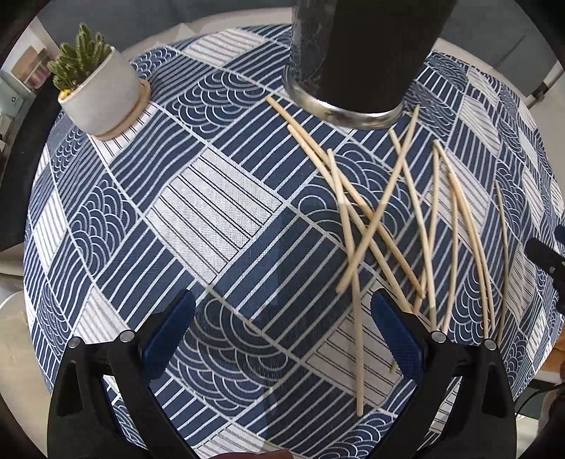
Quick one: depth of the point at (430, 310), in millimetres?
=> 121 mm
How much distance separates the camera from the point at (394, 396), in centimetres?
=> 11.4 cm
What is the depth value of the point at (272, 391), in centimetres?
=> 11.6 cm
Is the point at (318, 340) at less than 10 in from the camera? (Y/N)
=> Y
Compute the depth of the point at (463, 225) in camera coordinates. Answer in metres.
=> 0.141 m
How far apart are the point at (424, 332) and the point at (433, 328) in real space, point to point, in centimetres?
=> 8.7 cm
